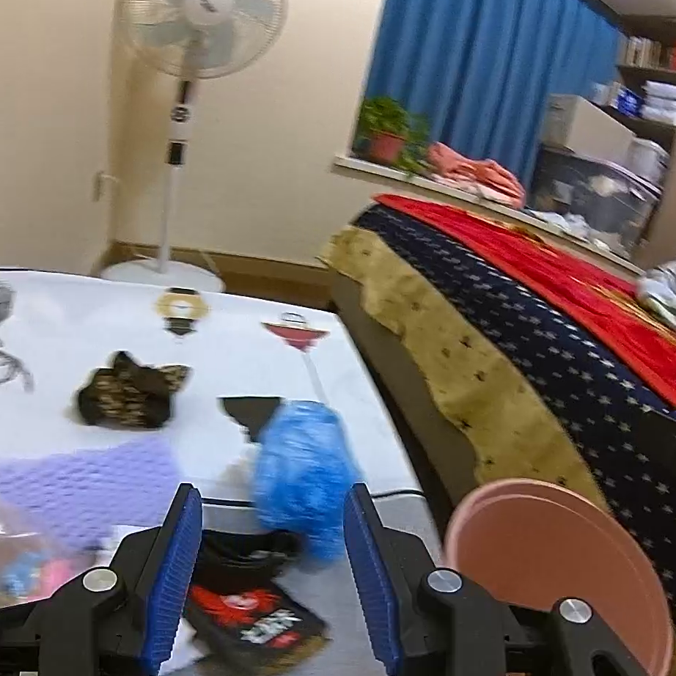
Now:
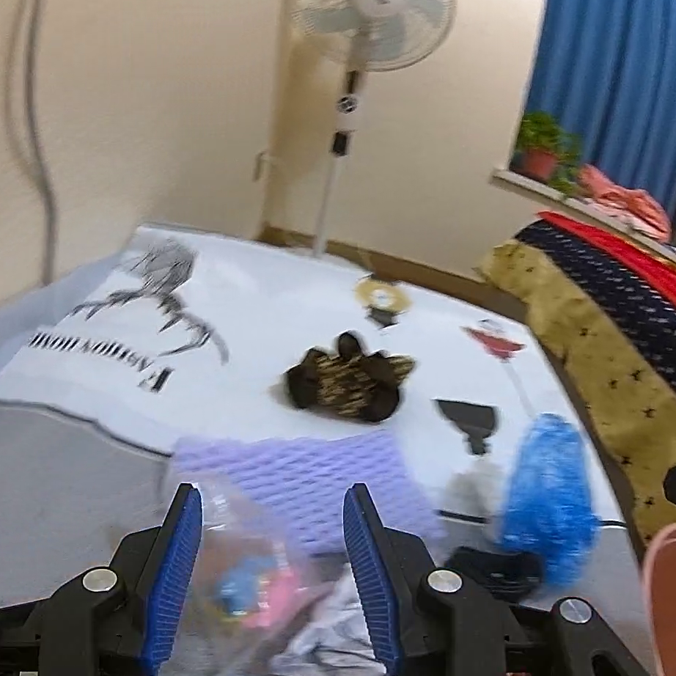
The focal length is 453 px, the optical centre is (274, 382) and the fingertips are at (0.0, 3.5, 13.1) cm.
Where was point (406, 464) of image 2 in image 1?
[176, 461]
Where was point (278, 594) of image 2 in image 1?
[49, 583]
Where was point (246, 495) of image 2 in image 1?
[25, 504]
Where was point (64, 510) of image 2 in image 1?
out of view
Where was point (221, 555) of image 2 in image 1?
out of view
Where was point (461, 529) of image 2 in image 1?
[227, 514]
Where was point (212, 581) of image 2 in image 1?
out of view
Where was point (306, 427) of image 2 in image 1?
[92, 439]
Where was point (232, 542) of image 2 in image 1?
[5, 543]
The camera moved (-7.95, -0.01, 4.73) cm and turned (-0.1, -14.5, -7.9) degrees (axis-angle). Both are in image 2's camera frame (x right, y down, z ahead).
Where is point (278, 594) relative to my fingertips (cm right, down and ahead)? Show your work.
In image 1: (49, 583)
Lens distortion: too large to triangulate
Depth by eye ≈ 17.8 cm
Right of the camera ≈ 0.2 cm
Down from the camera ≈ 9.1 cm
Offset = (right, down, depth) - fingertips = (0.2, 9.1, 17.8) - (0.0, 3.5, 13.1) = (0.2, 5.6, 4.7) cm
Would the fingertips close on that exact spot? no
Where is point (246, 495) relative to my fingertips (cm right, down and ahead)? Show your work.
In image 1: (25, 504)
Lens distortion: too large to triangulate
Depth by eye ≈ 22.4 cm
Right of the camera = (x - centre x) × depth / focal length = (246 - 274) × 22.4 / 453 = -1.4 cm
Down from the camera = (y - centre y) × depth / focal length = (495 - 382) × 22.4 / 453 = 5.6 cm
Offset = (right, down, depth) - fingertips = (-1.4, 5.6, 22.4) - (0.0, 3.5, 13.1) = (-1.4, 2.1, 9.3) cm
Would the fingertips close on that exact spot? no
